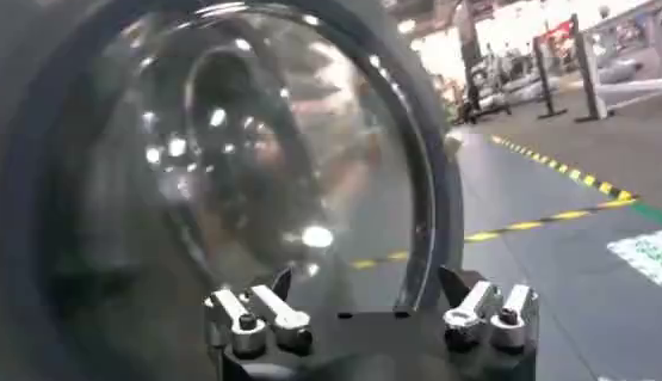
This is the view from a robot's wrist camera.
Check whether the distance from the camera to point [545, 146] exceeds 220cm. Yes.
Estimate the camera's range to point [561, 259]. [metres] I'd say 1.242m.
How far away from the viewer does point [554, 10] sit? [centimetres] 682.0cm or so.
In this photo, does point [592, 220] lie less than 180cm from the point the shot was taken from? Yes.
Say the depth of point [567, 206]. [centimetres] Depth: 167.2cm.
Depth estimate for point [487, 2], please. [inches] Roughly 282.6in.
